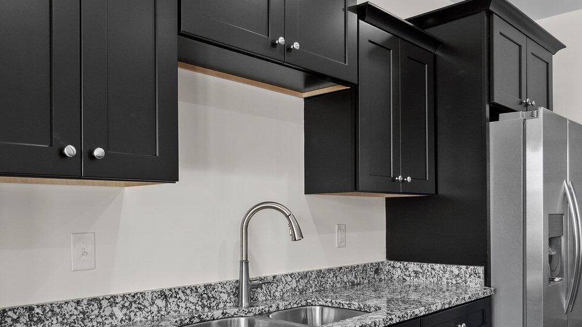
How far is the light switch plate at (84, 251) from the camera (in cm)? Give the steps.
Edges: (82, 232), (83, 270)
Real size ≈ 12.6 cm
Size in the image = √((83 − 82)² + (270 − 232)²) = 38 px
Focal length ≈ 490 px
Depth = focal length × real size ÷ size in the image = 490 × 12.6 ÷ 38 = 162.5 cm
